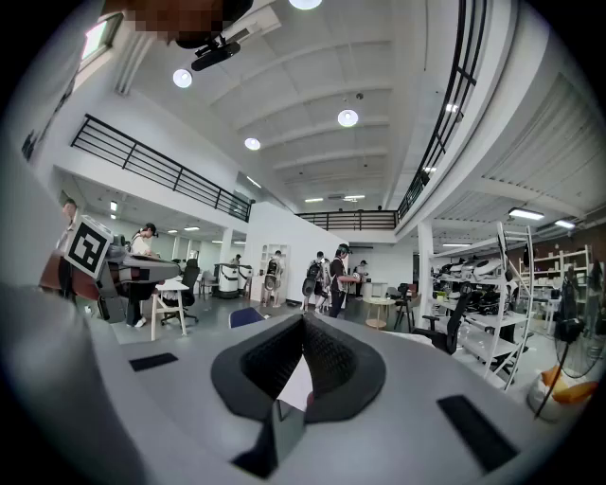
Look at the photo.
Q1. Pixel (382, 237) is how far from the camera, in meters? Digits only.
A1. 5.223

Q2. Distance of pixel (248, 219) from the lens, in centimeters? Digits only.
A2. 591.4

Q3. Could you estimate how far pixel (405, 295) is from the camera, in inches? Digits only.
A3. 192.3

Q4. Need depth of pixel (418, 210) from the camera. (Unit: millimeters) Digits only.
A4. 2761

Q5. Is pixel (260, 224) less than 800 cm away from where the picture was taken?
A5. Yep.

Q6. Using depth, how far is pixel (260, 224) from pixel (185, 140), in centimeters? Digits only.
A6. 397.4

